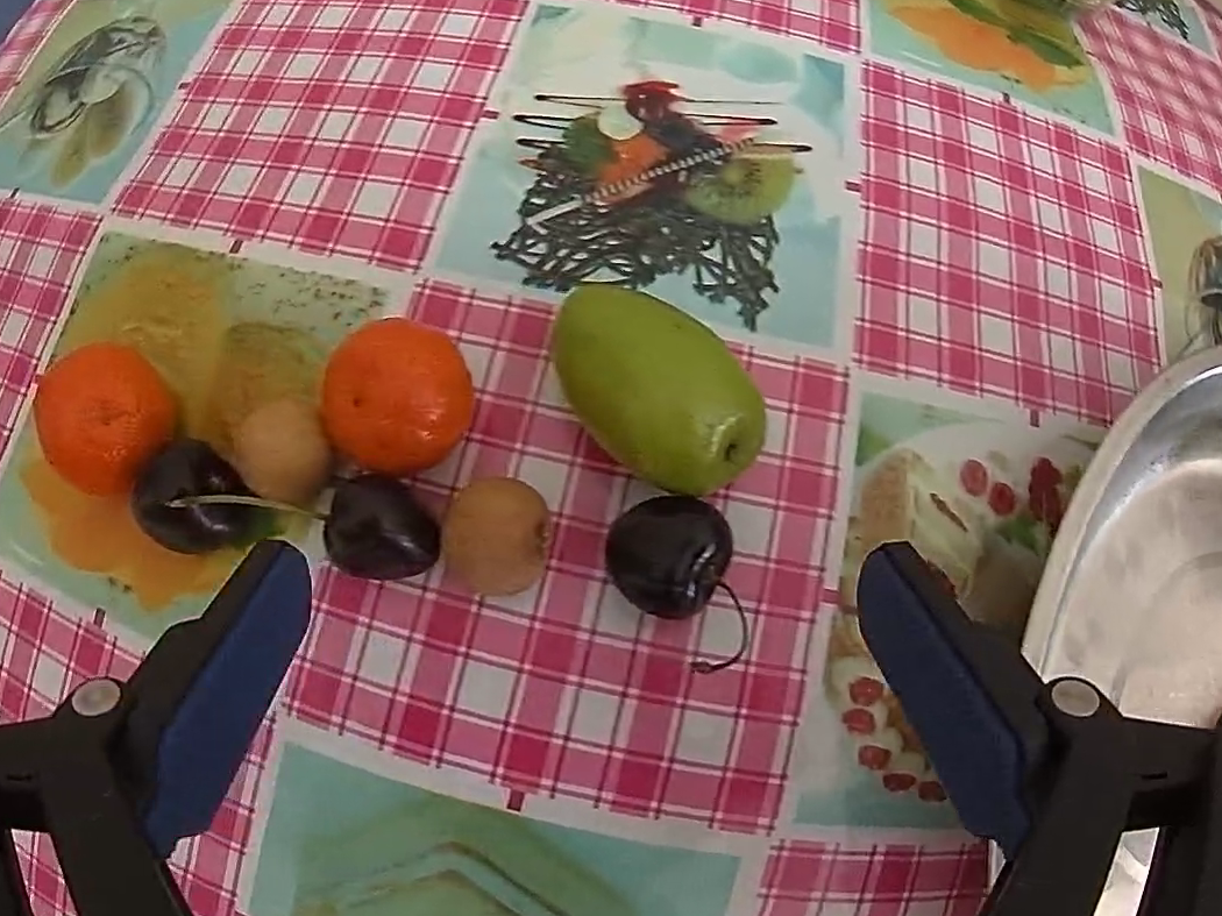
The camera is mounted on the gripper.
- the pale round fruit seen at x=496, y=526 how wide
- Approximately 2.3 cm
- What does the green fruit seen at x=663, y=395 measure lengthwise?
- Approximately 5.6 cm
- Estimate the orange seen at x=398, y=384's real width, not how big it looks in the image.
- Approximately 3.6 cm
- 8 cm wide hole, the green fruit seen at x=663, y=395 pass or not
- Yep
- Depth estimate for the steel bowl seen at x=1167, y=599, please.
- Approximately 15.5 cm
- What's the camera's distance to the green fruit seen at x=663, y=395?
- Approximately 15.1 cm
